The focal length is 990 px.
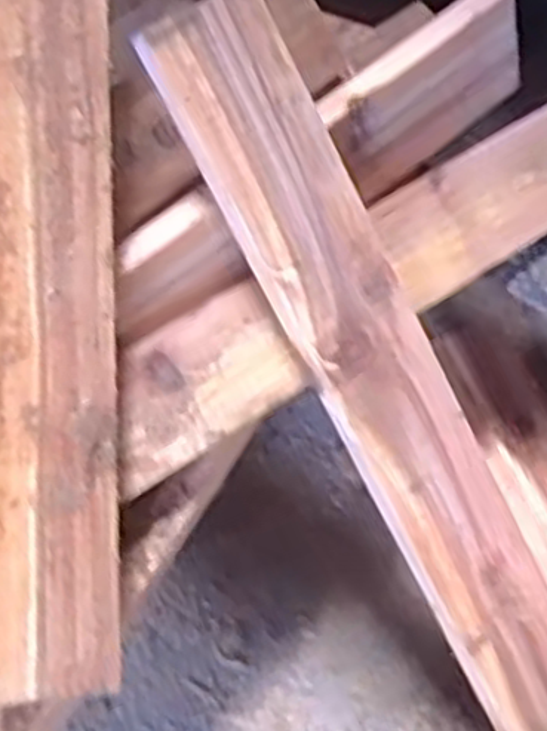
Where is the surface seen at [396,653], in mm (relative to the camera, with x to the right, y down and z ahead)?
(83, 193, 656)

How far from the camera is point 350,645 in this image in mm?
659

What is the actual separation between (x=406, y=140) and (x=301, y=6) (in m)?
0.096

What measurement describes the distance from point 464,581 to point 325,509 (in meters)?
0.160

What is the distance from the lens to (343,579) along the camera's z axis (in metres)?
0.677

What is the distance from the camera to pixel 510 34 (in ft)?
1.857

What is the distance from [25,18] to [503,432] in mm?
401

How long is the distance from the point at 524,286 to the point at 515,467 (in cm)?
13.4

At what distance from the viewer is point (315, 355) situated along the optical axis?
50.1cm

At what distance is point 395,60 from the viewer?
0.537 metres

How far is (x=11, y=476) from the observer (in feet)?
1.437

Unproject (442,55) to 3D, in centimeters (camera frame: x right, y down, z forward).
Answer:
(9.0, -16.4, 54.3)

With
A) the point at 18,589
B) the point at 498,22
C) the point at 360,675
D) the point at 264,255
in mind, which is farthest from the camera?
the point at 360,675

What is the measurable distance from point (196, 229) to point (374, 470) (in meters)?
0.156

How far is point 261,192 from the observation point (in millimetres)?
483

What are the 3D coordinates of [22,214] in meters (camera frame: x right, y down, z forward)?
(-0.112, -0.067, 0.445)

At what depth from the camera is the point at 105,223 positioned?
0.461 metres

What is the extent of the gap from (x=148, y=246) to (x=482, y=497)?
0.745ft

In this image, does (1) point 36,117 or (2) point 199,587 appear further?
(2) point 199,587

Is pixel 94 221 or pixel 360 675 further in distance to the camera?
pixel 360 675

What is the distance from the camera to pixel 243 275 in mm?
521

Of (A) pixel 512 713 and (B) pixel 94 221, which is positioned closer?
(B) pixel 94 221

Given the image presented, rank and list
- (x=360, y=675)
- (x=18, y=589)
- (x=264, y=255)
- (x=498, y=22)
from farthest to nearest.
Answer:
(x=360, y=675)
(x=498, y=22)
(x=264, y=255)
(x=18, y=589)
